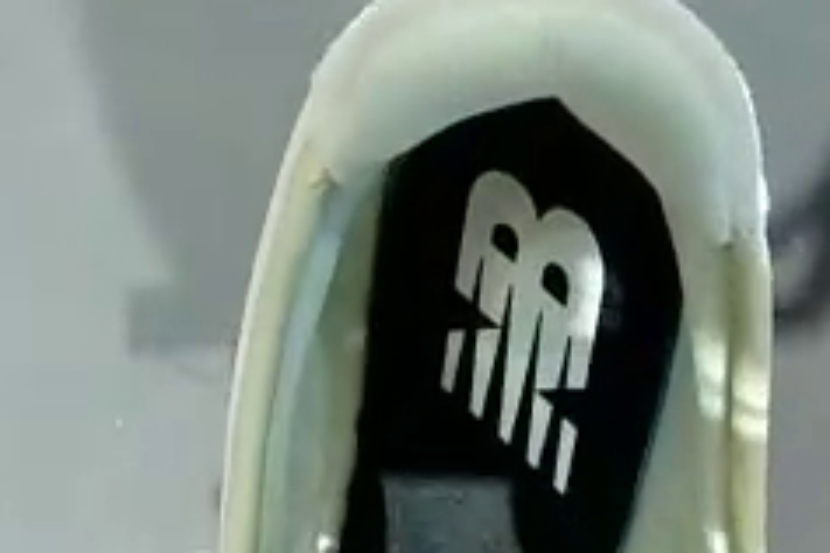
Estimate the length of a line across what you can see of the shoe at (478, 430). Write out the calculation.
Real span ≈ 7.7 cm
Edges: (229, 430), (765, 430)
Span in the image = 765 - 229 = 536 px
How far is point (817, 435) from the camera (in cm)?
19.5
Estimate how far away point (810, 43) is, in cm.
17.4
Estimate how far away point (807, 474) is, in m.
0.197
